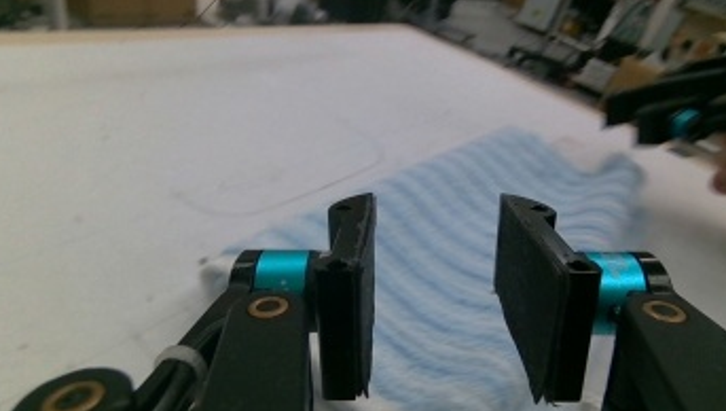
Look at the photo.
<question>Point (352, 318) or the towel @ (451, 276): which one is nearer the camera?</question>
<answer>point (352, 318)</answer>
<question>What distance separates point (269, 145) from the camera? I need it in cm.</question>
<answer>29.3 cm</answer>
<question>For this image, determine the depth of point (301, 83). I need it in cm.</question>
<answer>38.9 cm</answer>
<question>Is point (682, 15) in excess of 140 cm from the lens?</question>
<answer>yes</answer>
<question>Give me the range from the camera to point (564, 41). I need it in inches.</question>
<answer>144.2 in</answer>
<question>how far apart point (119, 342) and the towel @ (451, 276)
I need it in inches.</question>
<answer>5.6 in</answer>
